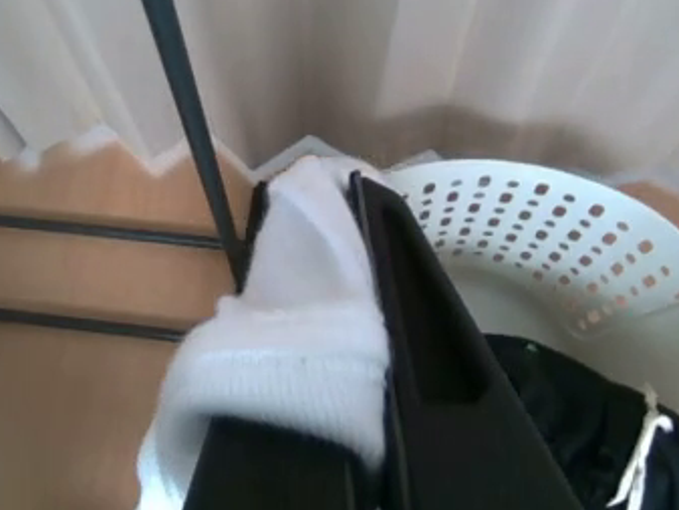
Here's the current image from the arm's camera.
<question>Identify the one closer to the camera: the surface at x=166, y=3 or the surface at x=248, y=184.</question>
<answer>the surface at x=166, y=3</answer>
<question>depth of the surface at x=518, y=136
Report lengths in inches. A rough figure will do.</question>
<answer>roughly 41 inches</answer>
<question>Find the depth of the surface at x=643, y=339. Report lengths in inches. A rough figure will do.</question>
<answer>roughly 33 inches</answer>
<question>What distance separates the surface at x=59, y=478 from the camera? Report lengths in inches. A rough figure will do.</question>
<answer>roughly 37 inches</answer>
